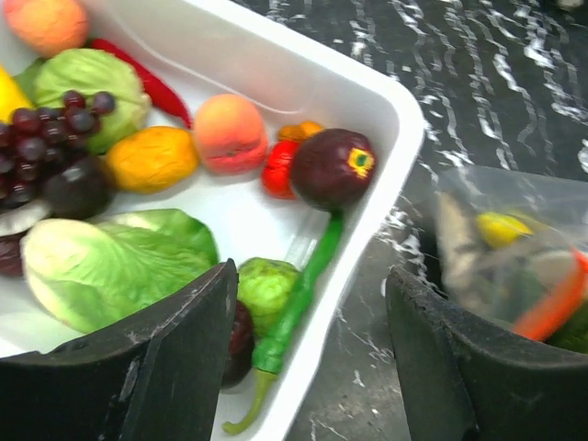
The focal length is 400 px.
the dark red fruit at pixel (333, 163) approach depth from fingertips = 163 millimeters
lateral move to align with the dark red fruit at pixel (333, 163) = Right 17 millimeters
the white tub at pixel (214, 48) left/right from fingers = Left 93 millimeters
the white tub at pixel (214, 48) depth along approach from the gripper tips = 278 millimeters
